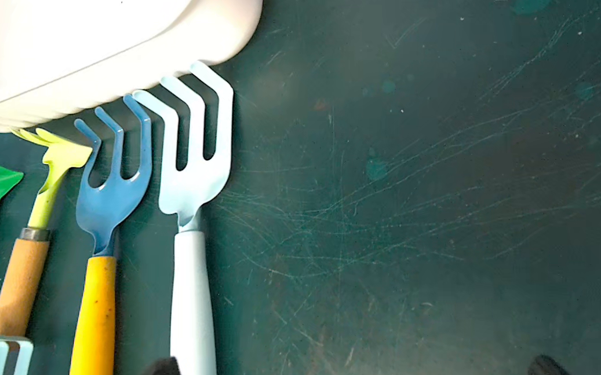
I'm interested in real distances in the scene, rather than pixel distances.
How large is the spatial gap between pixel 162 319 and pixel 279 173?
0.124 meters

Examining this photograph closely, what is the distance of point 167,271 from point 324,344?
12.9 centimetres

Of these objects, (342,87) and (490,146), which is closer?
(490,146)

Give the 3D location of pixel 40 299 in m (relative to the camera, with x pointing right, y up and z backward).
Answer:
(-0.212, -0.086, -0.351)

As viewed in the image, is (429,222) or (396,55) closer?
(429,222)

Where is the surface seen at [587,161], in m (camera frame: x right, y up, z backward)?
(0.133, 0.011, -0.166)

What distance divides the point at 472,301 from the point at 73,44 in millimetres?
417

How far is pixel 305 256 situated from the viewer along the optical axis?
9.13 inches

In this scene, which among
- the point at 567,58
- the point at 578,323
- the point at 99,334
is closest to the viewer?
the point at 578,323

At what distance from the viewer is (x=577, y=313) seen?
0.158 m

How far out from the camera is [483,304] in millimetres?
177

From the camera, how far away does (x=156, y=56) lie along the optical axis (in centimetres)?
26.6

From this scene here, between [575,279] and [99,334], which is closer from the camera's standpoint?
[575,279]

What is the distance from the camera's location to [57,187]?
0.368 m

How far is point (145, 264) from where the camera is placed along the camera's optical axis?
29.8cm

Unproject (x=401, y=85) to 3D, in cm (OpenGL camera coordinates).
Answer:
(6.0, 5.6, -22.1)

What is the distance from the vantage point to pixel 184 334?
24.1 centimetres

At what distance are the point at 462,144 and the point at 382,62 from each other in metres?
0.070

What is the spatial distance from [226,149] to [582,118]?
0.687 ft

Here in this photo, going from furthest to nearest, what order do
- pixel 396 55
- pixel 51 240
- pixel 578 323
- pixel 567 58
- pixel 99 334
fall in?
pixel 51 240 > pixel 99 334 > pixel 396 55 > pixel 567 58 > pixel 578 323

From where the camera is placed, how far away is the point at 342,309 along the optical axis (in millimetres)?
213

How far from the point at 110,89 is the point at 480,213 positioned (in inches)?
11.07

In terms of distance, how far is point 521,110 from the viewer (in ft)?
0.606
